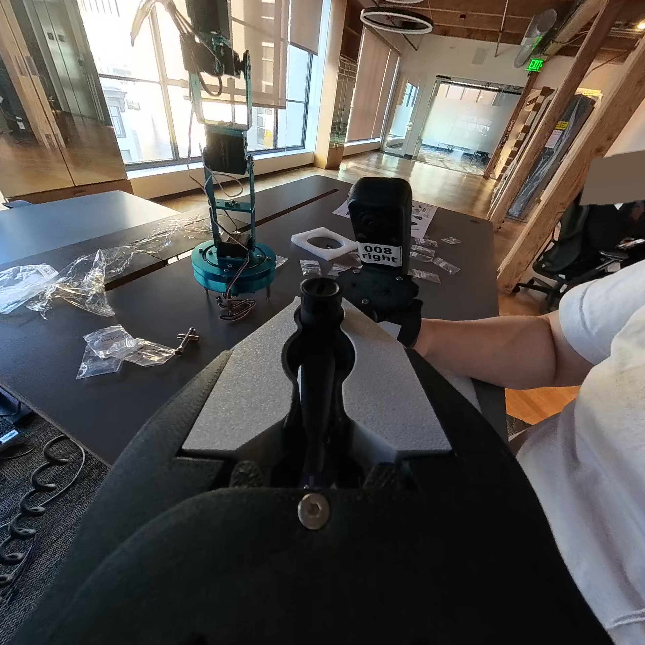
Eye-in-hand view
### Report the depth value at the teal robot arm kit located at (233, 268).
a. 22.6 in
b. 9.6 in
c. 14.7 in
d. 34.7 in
c.

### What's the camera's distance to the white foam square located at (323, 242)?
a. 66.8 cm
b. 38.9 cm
a.

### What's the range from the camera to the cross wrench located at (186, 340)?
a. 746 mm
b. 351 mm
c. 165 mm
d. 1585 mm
b.

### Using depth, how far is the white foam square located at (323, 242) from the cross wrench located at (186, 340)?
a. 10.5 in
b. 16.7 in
b.

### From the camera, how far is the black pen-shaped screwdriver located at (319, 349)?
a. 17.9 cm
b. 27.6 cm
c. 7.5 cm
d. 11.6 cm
d.

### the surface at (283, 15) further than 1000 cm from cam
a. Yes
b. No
b.

